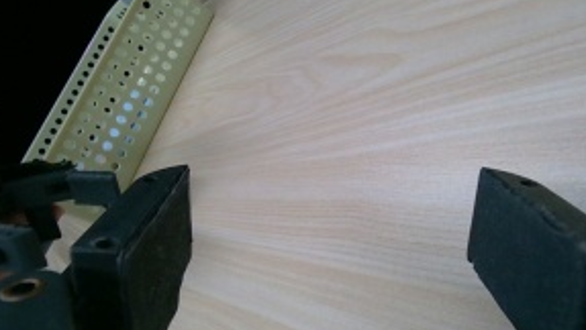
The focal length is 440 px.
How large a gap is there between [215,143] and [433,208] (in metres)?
0.210

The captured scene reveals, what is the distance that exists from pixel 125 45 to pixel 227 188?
0.242 m

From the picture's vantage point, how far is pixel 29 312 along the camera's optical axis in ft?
0.186

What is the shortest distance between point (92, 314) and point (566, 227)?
0.074 metres

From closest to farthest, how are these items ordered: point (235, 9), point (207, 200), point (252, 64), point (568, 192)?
point (568, 192) < point (207, 200) < point (252, 64) < point (235, 9)

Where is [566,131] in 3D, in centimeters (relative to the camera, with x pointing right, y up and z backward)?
(8.3, 1.0, -13.5)

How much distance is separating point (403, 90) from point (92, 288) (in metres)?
0.165

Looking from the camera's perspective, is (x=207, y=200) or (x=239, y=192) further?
(x=207, y=200)

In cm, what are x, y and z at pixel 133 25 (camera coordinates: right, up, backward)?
(-16.3, 14.3, -44.8)

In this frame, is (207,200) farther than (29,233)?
Yes

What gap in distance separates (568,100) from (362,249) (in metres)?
0.088

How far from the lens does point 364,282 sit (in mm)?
167

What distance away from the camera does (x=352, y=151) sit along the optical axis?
0.681 ft

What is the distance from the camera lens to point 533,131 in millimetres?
143

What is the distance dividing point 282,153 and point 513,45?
0.131 meters

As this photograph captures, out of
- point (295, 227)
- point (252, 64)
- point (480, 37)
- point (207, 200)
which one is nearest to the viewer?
point (480, 37)

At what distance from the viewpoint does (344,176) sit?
20.4 cm

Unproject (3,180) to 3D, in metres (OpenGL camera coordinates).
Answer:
(-0.200, -0.011, -0.300)

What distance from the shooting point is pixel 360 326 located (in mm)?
160

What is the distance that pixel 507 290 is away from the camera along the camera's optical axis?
0.087 meters

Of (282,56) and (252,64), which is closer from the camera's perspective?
(282,56)

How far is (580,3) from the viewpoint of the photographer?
151mm

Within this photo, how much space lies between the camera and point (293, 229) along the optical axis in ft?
0.707
